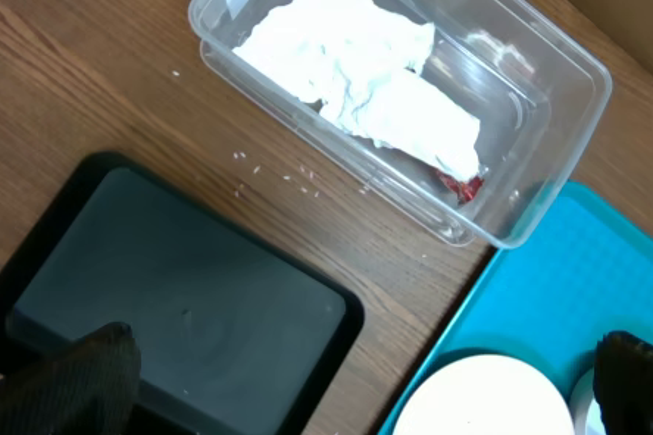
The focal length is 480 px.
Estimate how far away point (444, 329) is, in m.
0.467
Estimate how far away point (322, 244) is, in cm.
45.2
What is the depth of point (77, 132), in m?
0.417
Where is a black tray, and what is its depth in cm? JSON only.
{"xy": [130, 257], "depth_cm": 41.5}
